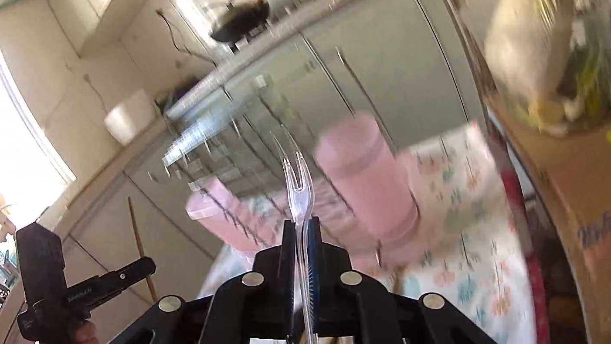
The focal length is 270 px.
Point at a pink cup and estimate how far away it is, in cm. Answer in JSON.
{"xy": [353, 151], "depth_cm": 20.6}
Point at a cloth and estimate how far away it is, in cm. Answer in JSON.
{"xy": [471, 236], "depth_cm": 23.8}
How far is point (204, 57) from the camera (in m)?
1.560
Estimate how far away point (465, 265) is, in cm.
22.2
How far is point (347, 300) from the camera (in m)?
0.074
